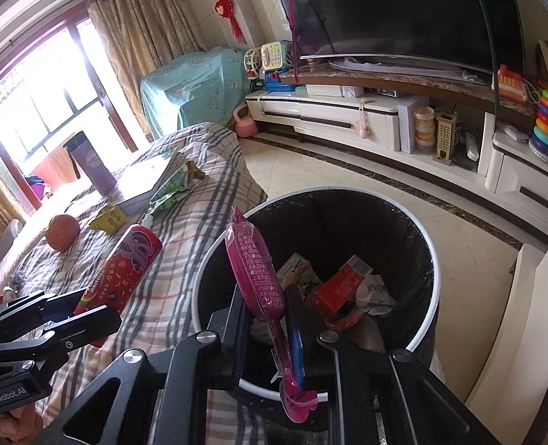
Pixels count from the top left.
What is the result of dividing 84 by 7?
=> Dividing 84 by 7 gives 12.
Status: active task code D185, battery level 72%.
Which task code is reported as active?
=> The active task code is D185.
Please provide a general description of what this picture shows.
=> The picture shows black robotic grippers with colourful packets near a black-lined bin and a table covered with a checked cloth, in a room with white cabinets and a window.
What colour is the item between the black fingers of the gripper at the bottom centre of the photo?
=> The item between those fingers is mainly pink.
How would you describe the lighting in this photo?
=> Bright daylight from a window.
Distance from the spot at pixel [82, 283] to the flat pink snack packet at [259, 285]?
=> Close to 14.7 in.
